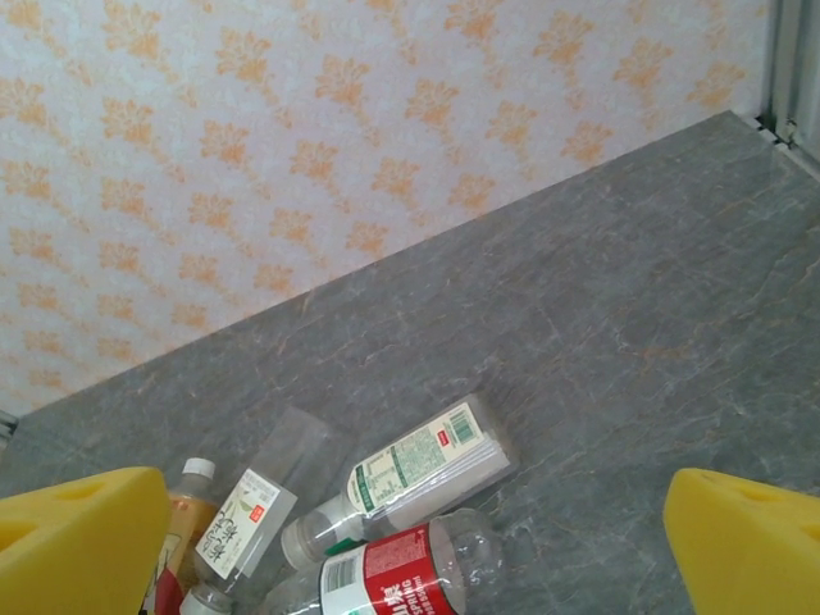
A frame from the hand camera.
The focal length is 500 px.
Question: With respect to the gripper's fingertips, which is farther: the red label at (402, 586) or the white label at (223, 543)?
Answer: The white label

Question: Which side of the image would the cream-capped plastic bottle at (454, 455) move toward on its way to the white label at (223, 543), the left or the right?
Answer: Left

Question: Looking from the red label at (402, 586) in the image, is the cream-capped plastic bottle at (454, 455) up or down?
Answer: Up

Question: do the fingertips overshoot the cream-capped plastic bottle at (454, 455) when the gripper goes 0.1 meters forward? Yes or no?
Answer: No

